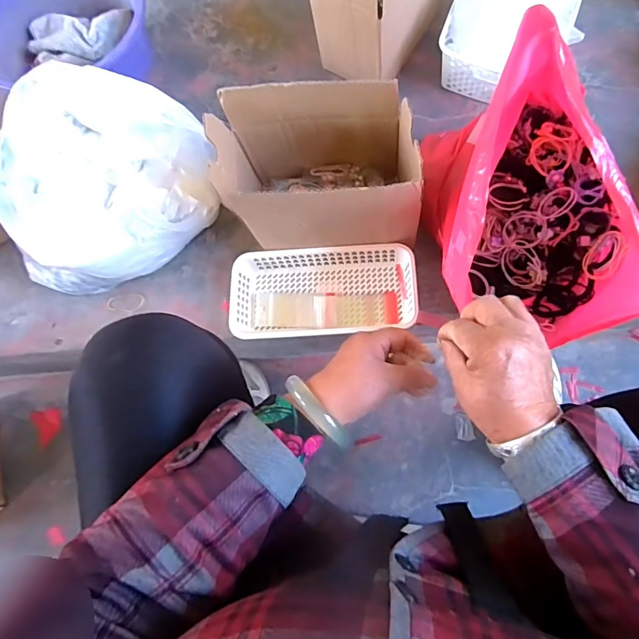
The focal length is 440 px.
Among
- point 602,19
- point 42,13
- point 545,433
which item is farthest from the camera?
point 42,13

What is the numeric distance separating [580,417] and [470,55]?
0.641 meters

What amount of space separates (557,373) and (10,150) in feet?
3.037

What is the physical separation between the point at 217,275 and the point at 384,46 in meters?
0.448

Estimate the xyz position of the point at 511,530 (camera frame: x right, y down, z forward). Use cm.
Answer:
(18.2, 19.2, 40.5)

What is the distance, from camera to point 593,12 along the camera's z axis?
0.710m

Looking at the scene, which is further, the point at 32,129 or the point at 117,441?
the point at 32,129

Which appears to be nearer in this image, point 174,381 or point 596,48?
point 174,381

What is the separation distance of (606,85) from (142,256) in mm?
832

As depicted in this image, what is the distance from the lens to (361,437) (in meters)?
0.803

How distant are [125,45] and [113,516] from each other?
73.2 centimetres

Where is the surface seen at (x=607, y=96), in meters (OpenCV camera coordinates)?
(0.517, -0.402, 0.677)

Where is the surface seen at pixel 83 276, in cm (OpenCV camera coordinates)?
(-33.1, -7.0, 68.2)

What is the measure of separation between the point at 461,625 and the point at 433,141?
2.054 feet

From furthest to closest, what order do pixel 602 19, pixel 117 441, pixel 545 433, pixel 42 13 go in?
1. pixel 42 13
2. pixel 602 19
3. pixel 117 441
4. pixel 545 433

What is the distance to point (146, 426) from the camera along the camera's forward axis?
412 millimetres

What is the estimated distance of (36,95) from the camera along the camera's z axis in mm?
613

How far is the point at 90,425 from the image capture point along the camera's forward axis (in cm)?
39.8

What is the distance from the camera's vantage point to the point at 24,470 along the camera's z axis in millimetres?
909

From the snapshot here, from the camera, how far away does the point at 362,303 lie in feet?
2.176

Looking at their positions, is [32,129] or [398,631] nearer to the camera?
[398,631]

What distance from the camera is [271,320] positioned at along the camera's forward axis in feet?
2.225

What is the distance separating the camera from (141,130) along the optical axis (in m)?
0.677
